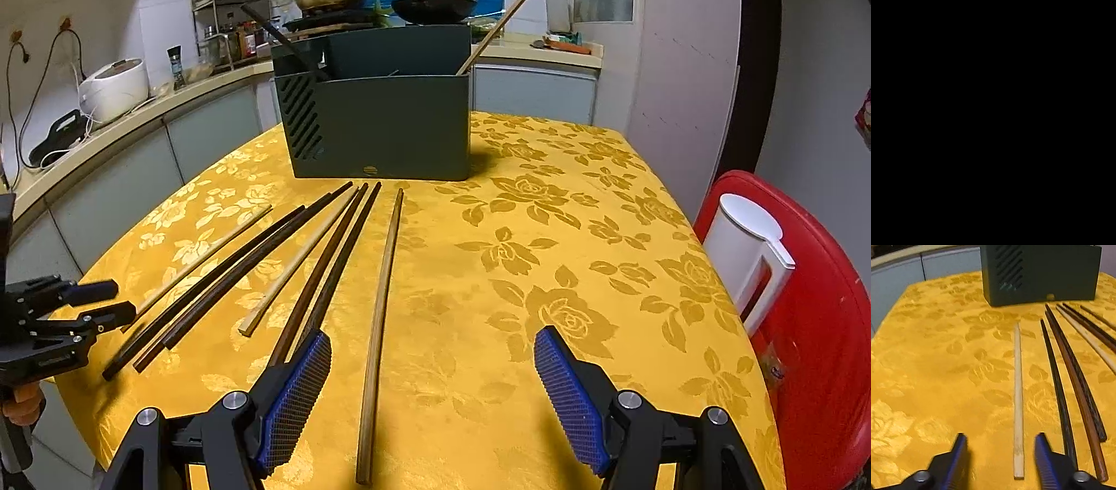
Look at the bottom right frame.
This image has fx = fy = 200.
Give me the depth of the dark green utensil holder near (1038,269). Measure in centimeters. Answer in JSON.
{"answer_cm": 28.7}

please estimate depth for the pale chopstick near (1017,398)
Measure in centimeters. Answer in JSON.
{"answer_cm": 16.3}

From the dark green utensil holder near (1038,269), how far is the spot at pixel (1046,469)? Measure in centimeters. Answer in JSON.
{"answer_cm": 29.3}

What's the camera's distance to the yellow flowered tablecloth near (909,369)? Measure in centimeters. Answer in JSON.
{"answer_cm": 20.6}

